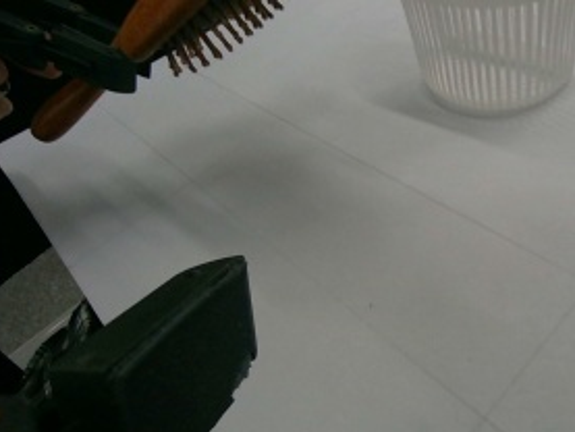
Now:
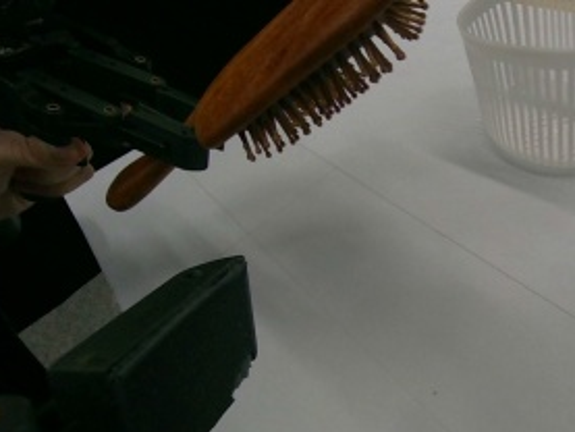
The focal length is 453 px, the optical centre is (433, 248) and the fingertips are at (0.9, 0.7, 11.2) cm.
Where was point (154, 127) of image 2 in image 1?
[79, 47]
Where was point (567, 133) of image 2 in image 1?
[495, 77]
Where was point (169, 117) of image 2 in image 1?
[93, 39]
